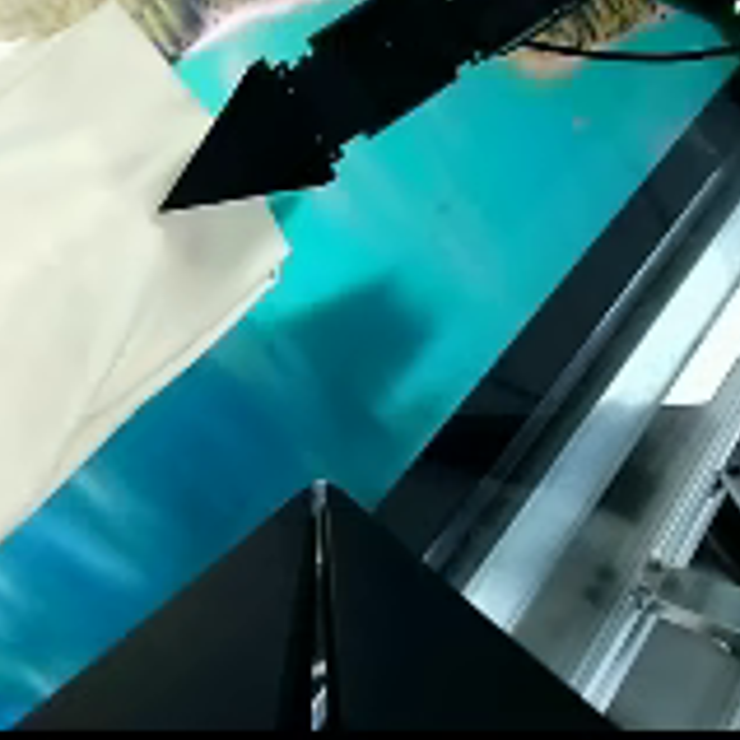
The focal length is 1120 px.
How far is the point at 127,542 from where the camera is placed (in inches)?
22.03

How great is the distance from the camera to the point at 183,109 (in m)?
0.628

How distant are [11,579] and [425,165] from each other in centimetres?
37.3

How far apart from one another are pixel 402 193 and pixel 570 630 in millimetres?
293

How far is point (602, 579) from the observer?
2.378ft

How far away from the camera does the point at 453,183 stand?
0.740m

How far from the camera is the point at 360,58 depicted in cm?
51.6

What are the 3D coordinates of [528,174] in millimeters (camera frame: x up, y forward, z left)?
(136, 784, -110)

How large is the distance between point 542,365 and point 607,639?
0.181 meters

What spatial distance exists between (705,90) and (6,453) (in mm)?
653

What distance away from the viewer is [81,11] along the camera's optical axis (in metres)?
0.602

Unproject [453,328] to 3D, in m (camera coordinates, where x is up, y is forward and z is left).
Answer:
(0.027, 0.715, -0.053)

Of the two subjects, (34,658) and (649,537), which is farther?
(649,537)

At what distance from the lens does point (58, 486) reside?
0.543 metres

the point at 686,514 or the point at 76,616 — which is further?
the point at 686,514

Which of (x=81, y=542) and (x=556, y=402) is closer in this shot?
(x=81, y=542)

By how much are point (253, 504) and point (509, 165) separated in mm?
316

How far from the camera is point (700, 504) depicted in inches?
30.18

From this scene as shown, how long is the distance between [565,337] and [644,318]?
0.069 meters

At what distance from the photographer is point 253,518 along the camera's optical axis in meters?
0.604

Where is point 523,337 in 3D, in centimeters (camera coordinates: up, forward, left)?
(2.2, 74.8, -10.2)
